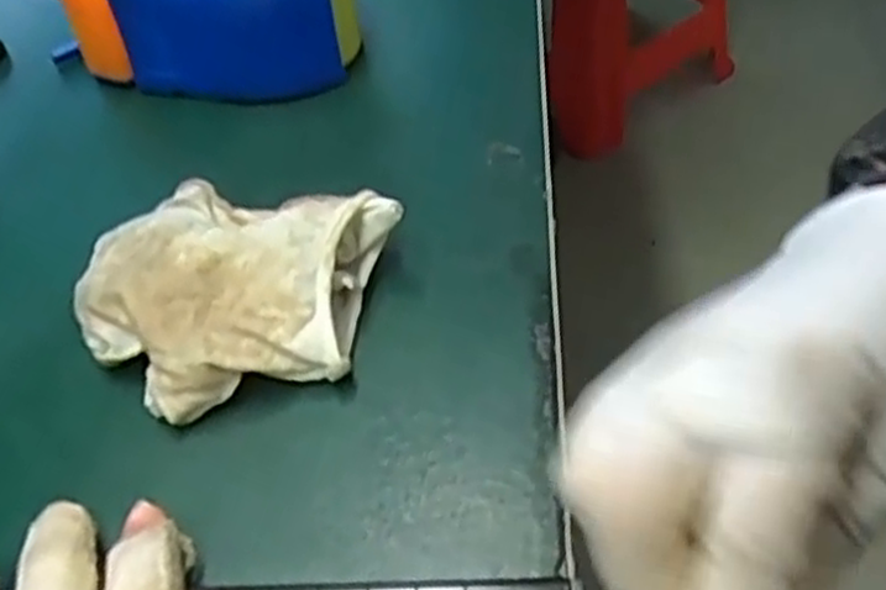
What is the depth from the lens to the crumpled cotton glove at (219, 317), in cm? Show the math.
Opposite edges: (74, 298), (363, 298)
Physical span parallel to the image plane: about 10.5 cm
Apparent span = 363 - 74 = 289 px
Focal length: about 920 px
Depth = focal length * physical span / apparent span = 920 * 10.5 / 289 = 33.4 cm
